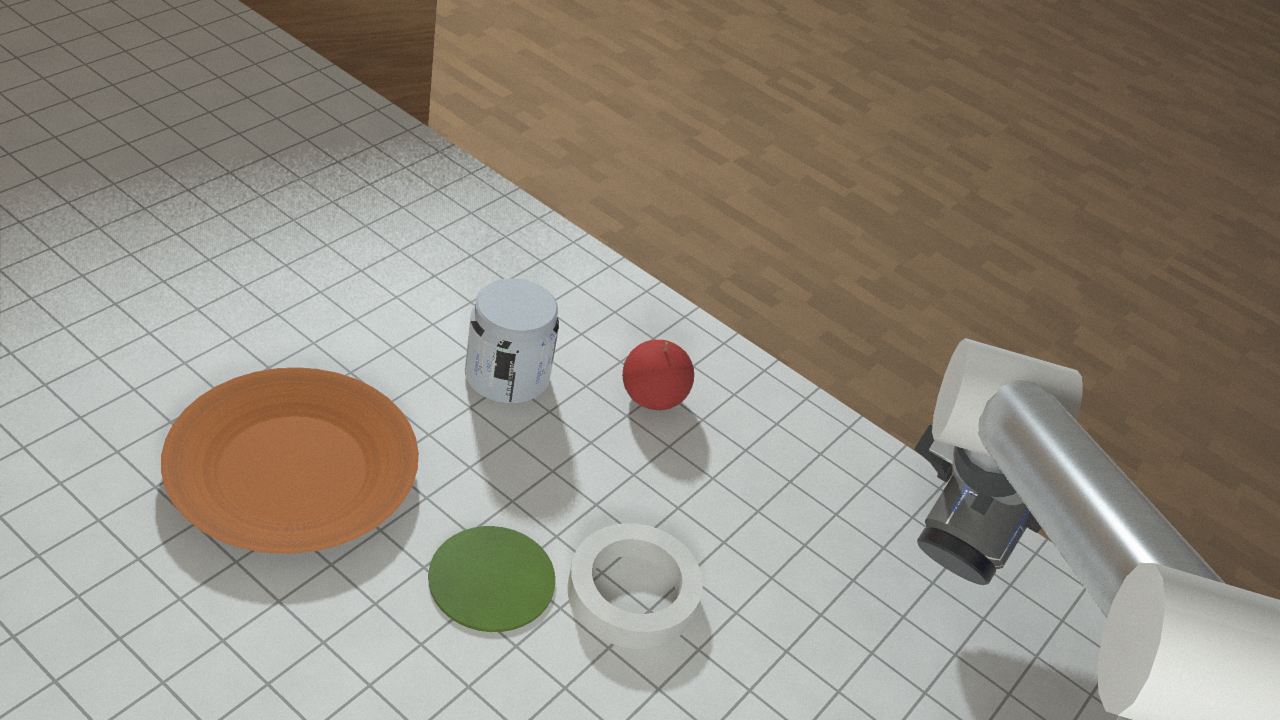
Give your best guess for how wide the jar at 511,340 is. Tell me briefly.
In reality, the jar at 511,340 is 79 mm wide.
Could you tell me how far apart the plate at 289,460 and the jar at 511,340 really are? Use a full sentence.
The actual distance between the plate at 289,460 and the jar at 511,340 is close to 219 mm.
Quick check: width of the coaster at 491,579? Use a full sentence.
The width across the coaster at 491,579 works out to 104 mm.
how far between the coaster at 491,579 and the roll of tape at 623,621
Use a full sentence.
The segment joining the coaster at 491,579 and the roll of tape at 623,621 has a length of 117 mm.
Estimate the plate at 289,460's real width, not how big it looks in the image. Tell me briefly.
The true width of the plate at 289,460 is 210 mm.
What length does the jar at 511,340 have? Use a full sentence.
Measured along its longest side, the jar at 511,340 is about 115 mm.
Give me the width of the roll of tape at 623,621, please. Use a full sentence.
A grasp on the roll of tape at 623,621 requires a jaw opening of about 107 mm.
